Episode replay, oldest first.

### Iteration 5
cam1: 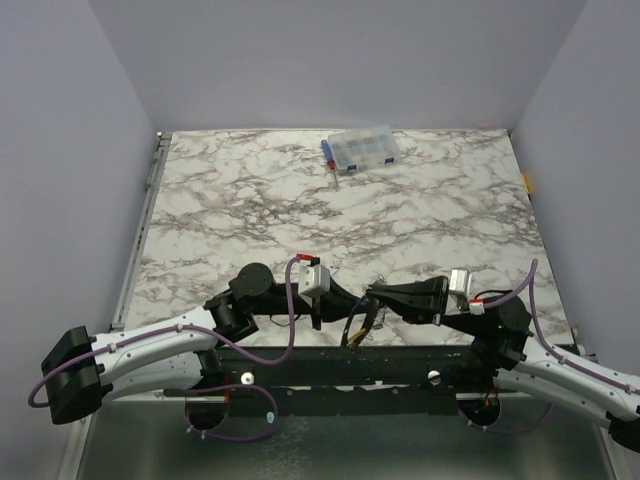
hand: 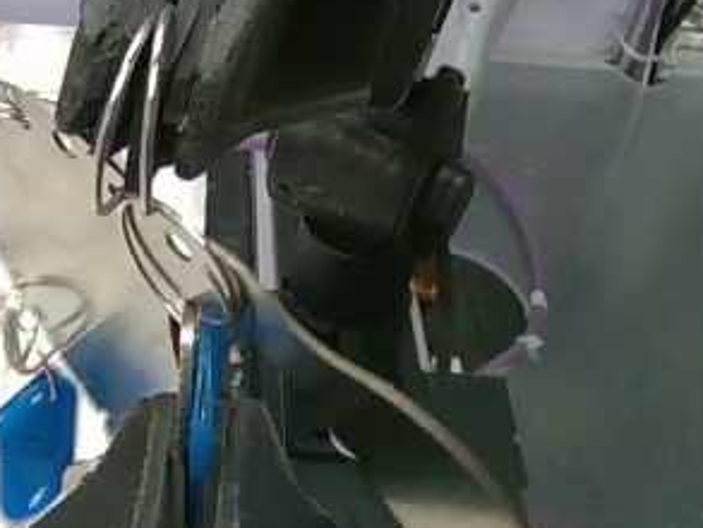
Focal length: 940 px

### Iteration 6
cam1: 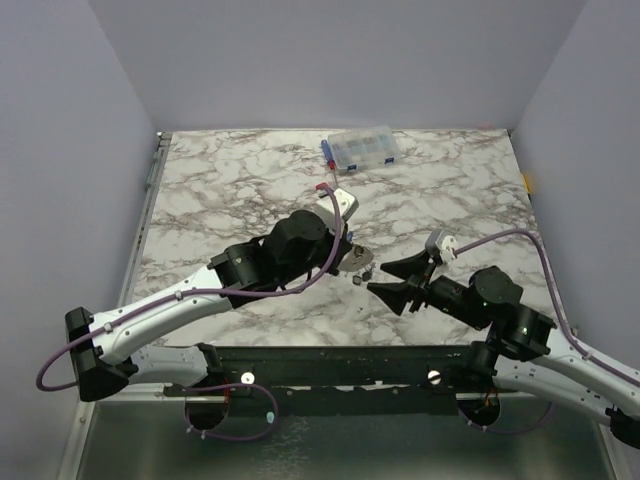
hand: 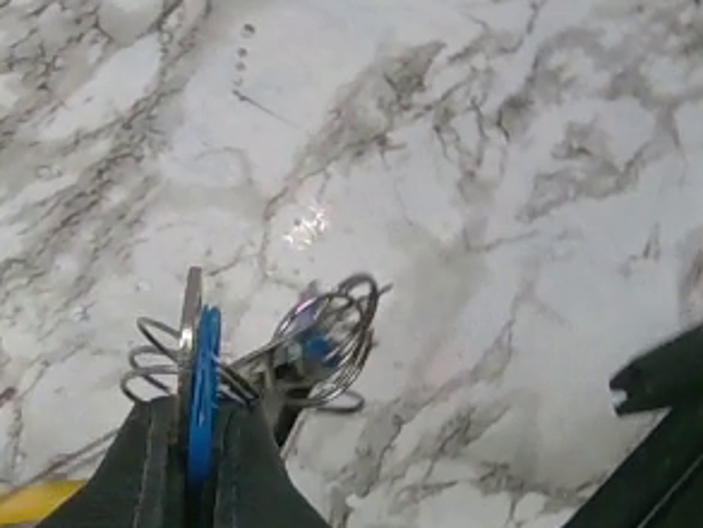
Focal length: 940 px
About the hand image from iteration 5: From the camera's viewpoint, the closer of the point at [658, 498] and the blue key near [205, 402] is the blue key near [205, 402].
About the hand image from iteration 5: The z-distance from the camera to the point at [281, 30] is 145 mm.
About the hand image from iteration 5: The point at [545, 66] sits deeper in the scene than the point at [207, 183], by 163 mm.
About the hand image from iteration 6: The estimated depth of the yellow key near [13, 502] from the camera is 374 mm.
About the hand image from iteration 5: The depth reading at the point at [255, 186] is 581 mm.
